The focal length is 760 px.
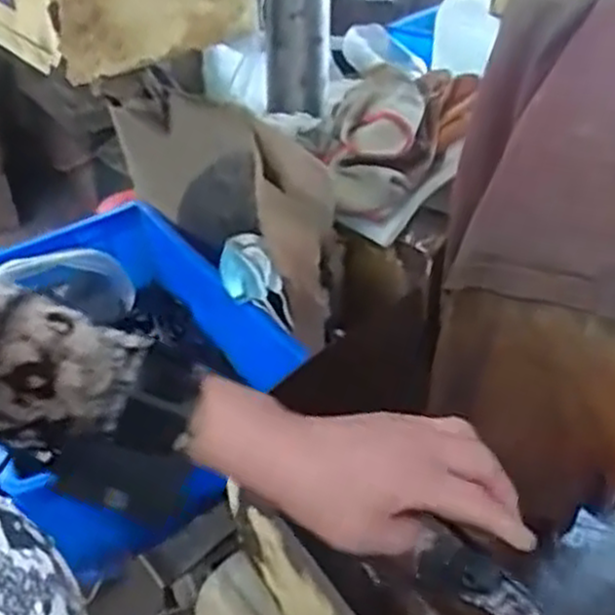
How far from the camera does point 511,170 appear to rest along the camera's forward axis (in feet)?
1.837

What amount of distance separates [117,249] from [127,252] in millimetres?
18

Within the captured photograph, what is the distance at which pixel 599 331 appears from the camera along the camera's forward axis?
52.8cm

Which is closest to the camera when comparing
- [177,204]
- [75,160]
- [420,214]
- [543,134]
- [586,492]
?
[543,134]

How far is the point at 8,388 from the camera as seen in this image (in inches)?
15.14

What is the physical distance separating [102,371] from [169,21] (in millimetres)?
341

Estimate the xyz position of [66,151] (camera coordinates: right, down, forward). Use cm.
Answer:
(-74.7, -48.3, 228.9)

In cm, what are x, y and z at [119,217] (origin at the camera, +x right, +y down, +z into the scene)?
(-24.2, -11.5, 95.8)

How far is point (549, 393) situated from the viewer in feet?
1.874

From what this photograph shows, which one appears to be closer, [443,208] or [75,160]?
[443,208]

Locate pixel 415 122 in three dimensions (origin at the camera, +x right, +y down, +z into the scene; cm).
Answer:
(10.0, -17.3, 70.4)

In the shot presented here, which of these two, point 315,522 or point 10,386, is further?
point 315,522

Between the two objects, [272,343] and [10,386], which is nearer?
[10,386]

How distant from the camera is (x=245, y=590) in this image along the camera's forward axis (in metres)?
0.563

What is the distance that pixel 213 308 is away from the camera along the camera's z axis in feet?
2.761

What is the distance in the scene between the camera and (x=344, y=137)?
2.264 ft

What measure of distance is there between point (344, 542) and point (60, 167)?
84.62 inches

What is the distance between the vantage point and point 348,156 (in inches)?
27.70

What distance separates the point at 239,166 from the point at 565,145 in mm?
324

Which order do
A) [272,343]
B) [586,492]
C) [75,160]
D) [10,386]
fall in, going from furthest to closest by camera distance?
1. [75,160]
2. [272,343]
3. [586,492]
4. [10,386]

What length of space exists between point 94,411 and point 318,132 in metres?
0.441

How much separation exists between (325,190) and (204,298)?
259 mm

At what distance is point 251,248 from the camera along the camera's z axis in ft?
2.651
